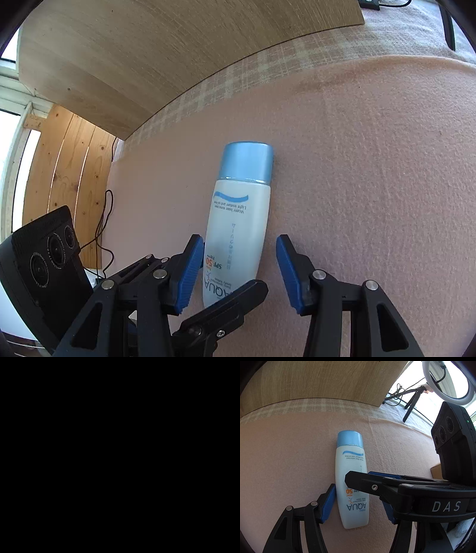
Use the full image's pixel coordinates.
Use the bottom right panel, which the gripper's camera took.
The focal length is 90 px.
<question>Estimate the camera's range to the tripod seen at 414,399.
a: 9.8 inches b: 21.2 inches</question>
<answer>a</answer>
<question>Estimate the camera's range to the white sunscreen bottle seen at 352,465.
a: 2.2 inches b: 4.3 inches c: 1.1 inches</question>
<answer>b</answer>
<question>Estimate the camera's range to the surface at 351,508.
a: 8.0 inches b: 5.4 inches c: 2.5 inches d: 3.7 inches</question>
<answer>d</answer>
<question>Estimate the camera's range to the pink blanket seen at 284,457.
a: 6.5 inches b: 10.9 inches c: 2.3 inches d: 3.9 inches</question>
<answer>d</answer>
